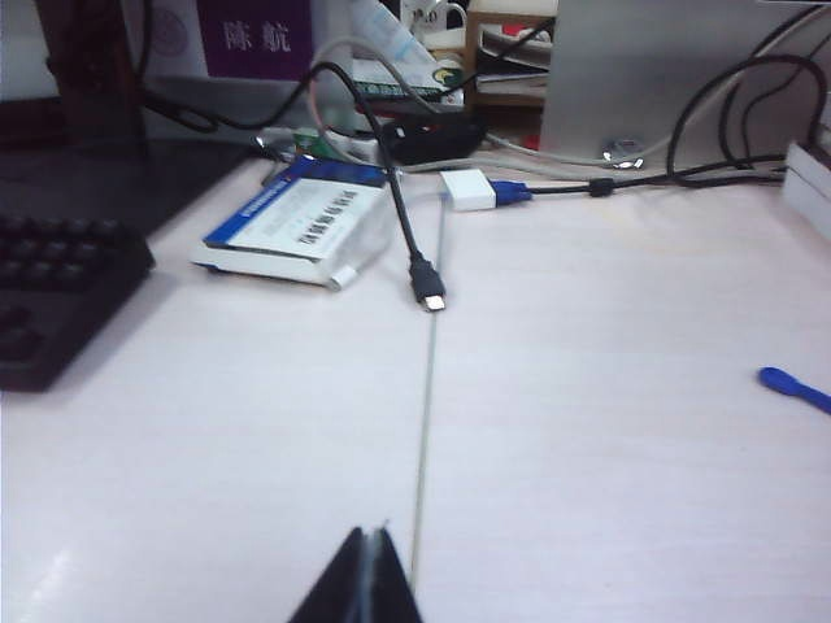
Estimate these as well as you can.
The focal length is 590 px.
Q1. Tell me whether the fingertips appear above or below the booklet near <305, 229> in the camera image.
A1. Below

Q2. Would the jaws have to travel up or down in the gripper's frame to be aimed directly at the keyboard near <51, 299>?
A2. down

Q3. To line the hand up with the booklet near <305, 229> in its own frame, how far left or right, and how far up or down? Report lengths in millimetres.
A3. left: 85 and down: 79

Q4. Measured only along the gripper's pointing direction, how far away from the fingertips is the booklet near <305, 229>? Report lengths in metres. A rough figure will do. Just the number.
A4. 0.35

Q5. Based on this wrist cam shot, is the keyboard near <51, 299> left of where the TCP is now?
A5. Yep

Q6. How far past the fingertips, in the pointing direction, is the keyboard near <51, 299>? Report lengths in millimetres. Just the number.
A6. 242

